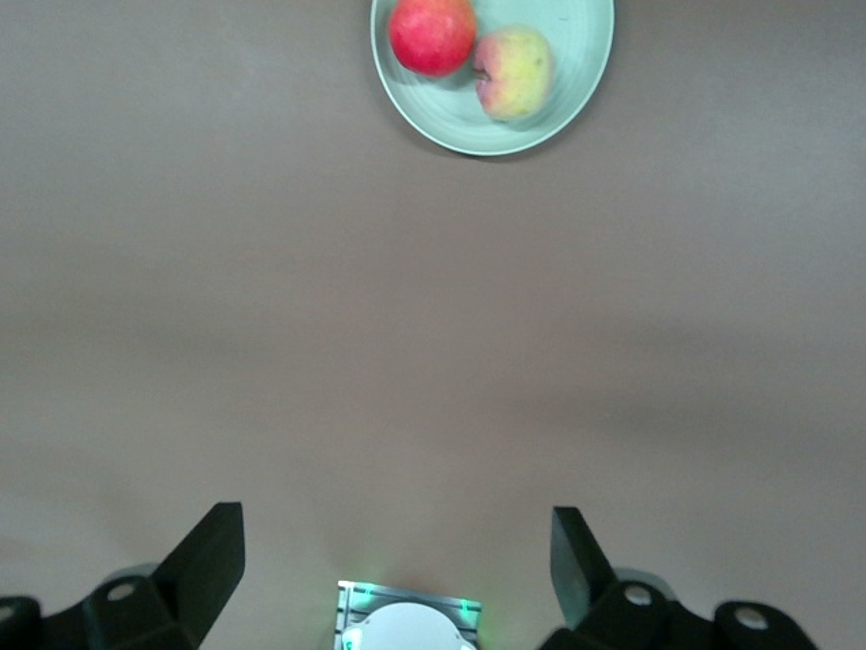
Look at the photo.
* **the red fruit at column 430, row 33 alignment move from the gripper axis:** Right: 0.9 cm, then up: 28.4 cm
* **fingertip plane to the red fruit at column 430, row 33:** 33.2 cm
